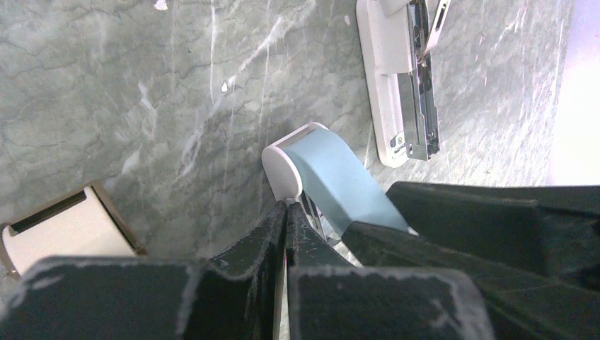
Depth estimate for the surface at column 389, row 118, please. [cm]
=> It's roughly 18.1 cm from the lens.
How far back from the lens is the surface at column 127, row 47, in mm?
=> Close to 101 mm.
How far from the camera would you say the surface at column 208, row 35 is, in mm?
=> Approximately 117 mm.
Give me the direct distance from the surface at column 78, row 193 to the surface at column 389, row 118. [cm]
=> Looks like 15.4 cm.
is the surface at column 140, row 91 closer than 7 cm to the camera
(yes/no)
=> no
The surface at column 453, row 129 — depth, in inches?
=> 10.2 in, roughly.
